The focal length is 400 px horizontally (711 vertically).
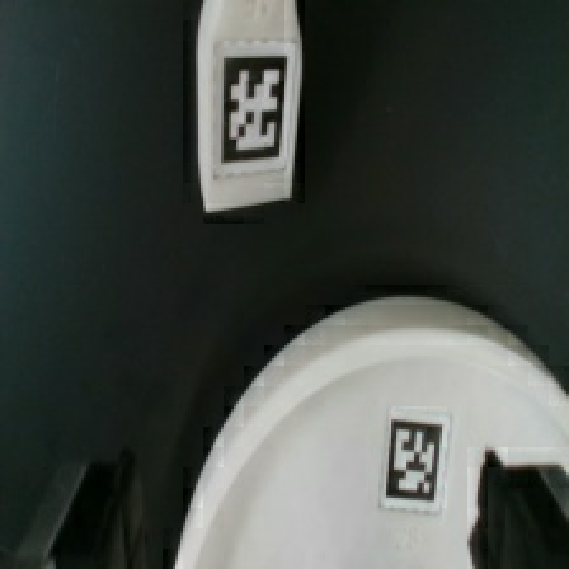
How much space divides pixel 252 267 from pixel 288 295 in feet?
0.049

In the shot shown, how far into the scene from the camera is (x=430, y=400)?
15.5 centimetres

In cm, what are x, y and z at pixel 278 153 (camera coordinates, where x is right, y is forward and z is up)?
(-0.3, 13.0, 2.3)

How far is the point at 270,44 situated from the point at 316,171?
38 millimetres

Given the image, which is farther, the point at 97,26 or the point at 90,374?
the point at 90,374

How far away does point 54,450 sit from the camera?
0.167 m

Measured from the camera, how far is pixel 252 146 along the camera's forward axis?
0.413 ft

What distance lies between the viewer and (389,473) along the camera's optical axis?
0.161m

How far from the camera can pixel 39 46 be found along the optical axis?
14.0 cm

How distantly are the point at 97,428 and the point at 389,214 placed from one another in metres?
0.127

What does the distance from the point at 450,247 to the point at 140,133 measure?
0.117 metres

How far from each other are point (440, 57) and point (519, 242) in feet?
0.165

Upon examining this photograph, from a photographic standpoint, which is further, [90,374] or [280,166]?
[90,374]

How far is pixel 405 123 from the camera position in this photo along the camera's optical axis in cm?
14.4

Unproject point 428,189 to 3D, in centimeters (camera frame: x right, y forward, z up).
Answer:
(5.1, 14.8, 1.9)

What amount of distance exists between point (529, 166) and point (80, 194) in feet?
0.540

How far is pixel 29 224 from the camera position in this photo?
5.96 inches

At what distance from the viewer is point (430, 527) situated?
0.165 meters

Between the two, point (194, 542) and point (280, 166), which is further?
point (194, 542)

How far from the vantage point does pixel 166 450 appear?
0.167 metres

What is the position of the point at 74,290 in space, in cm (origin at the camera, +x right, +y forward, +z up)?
(-8.2, 15.6, -0.2)
